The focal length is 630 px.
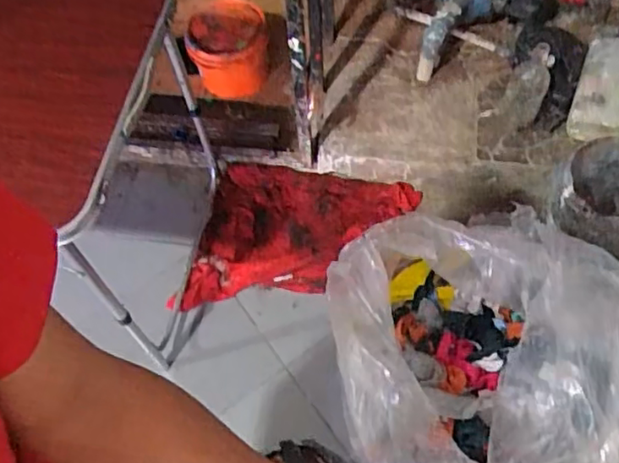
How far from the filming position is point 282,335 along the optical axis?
1.56 metres

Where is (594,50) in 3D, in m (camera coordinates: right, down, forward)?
(0.728, -0.464, 1.597)

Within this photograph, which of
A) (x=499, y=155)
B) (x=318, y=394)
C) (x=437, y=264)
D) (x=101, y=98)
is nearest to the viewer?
(x=101, y=98)

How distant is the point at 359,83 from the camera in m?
1.77

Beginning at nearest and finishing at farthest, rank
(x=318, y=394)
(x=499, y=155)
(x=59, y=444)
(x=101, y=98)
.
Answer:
(x=59, y=444), (x=101, y=98), (x=318, y=394), (x=499, y=155)

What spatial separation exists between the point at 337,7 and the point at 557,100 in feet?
2.42

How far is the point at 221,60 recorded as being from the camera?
158.5cm

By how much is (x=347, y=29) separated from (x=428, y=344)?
44.61 inches

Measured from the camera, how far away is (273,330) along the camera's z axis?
1572 millimetres

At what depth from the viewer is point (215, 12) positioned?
1642 millimetres

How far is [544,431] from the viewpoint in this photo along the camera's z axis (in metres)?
0.91

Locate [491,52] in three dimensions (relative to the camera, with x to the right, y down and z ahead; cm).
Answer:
(51.8, -50.9, 177.5)

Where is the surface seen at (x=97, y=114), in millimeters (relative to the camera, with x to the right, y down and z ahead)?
(-355, -197, 1052)

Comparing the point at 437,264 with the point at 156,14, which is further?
the point at 437,264

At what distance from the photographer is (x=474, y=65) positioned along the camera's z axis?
179.8 cm

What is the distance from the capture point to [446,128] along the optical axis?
69.26 inches

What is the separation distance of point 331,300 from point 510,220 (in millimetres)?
393

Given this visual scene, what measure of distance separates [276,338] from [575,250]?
2.450ft

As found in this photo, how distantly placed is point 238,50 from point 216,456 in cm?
127.3

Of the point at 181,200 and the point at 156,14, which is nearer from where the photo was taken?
the point at 156,14

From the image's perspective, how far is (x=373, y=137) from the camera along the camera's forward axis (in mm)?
1672

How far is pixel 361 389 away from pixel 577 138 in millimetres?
973

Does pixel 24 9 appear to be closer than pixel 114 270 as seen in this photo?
Yes
